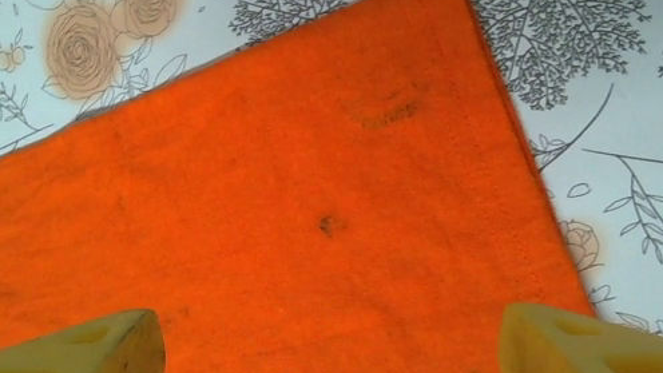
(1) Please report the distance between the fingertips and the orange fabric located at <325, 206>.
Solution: Around 4.1 in.
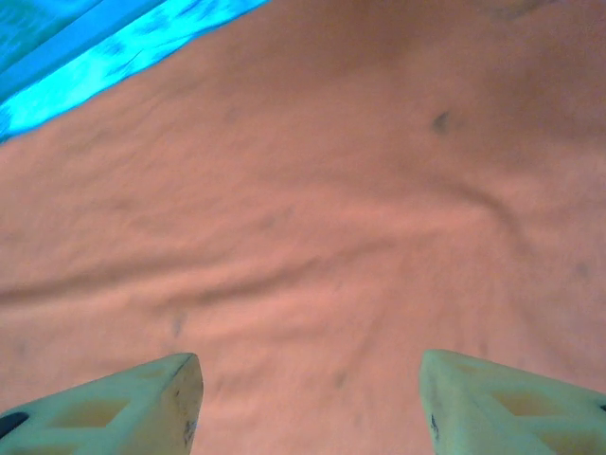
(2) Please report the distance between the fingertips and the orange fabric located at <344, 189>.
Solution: Around 3.5 in.
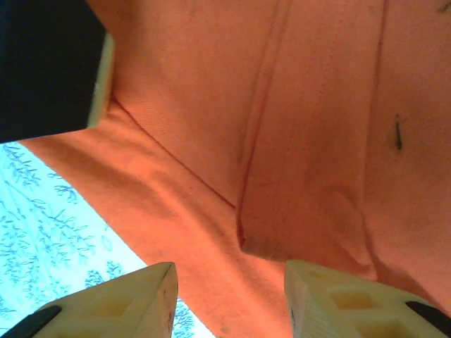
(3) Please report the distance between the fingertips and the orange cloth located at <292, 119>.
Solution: Around 2.6 in.
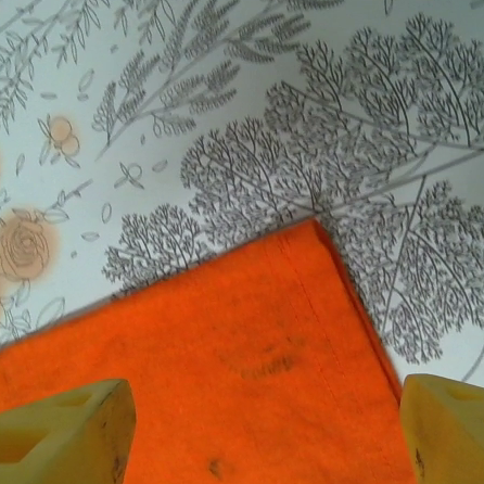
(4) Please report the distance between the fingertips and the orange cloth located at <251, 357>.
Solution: Around 2.3 in.
